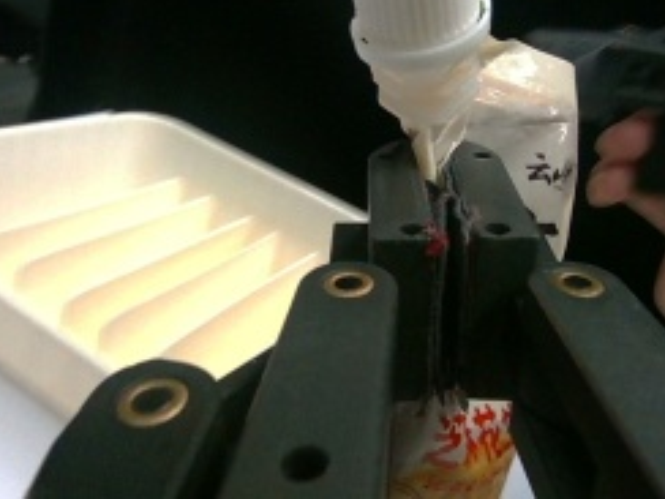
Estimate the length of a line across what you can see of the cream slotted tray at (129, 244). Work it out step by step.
Real size ≈ 17.1 cm
Opposite edges: (51, 404), (190, 126)
Size in pixels = √((190 − 51)² + (404 − 126)²) = 311 px
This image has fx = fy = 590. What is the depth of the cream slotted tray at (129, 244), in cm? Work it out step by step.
Depth = focal length × real size / size in pixels = 590 × 17.1 / 311 = 32.4 cm
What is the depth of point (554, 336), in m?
0.064
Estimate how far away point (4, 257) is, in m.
0.265
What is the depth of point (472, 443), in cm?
9.0
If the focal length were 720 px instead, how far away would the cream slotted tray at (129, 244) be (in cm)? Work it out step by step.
Depth = focal length × real size / size in pixels = 720 × 17.1 / 311 = 39.6 cm
